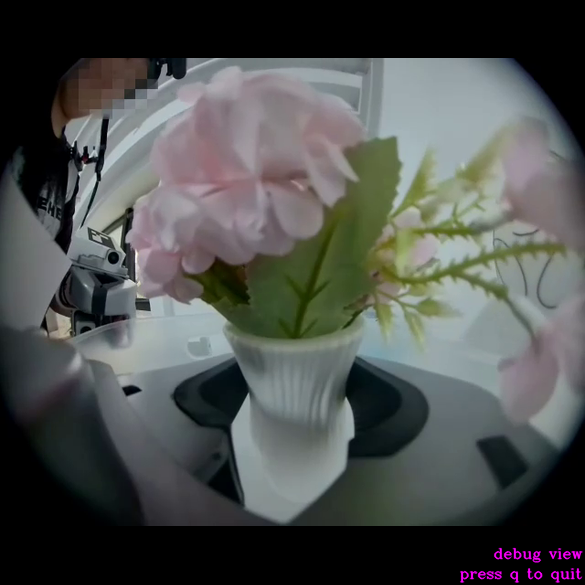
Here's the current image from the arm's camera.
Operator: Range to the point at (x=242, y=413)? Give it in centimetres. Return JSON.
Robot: {"estimate_cm": 18.0}
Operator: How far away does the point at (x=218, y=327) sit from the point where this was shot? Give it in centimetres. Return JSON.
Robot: {"estimate_cm": 46.4}
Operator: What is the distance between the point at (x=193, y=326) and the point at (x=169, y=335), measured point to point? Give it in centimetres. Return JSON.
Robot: {"estimate_cm": 10.9}
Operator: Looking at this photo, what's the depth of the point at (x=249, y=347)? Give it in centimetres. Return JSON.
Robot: {"estimate_cm": 6.1}
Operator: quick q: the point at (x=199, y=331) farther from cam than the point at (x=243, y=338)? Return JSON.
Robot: {"estimate": true}
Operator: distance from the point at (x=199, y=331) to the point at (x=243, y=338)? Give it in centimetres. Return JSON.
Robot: {"estimate_cm": 54.0}
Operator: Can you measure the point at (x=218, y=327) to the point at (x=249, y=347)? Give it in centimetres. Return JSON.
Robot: {"estimate_cm": 49.5}
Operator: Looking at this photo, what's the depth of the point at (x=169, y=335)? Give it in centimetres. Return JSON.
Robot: {"estimate_cm": 41.7}
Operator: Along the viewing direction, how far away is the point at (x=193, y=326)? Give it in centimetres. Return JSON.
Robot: {"estimate_cm": 47.0}
